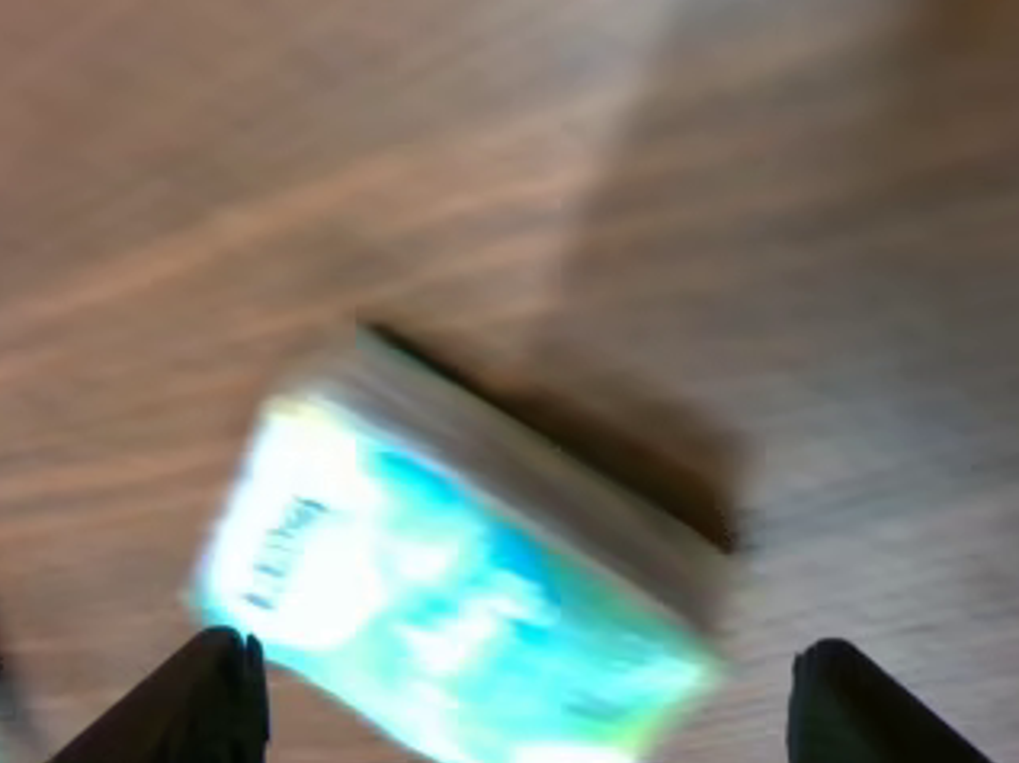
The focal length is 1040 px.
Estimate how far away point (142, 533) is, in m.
0.207
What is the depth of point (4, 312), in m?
0.193
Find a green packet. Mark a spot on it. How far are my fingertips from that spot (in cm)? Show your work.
Where the fingertips would meet: at (549, 687), depth ≈ 9.5 cm
Green packet: at (443, 569), depth ≈ 14.9 cm
Forward = object depth - fingertip depth = 14.9 - 9.5 = 5.4 cm
Right of the fingertips ≈ -1.5 cm
Down from the fingertips ≈ 0.3 cm
Straight-line distance = √(forward² + right² + down²) = √(5.4² + (-1.5)² + 0.3²) = 5.6 cm
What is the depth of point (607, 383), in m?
0.163
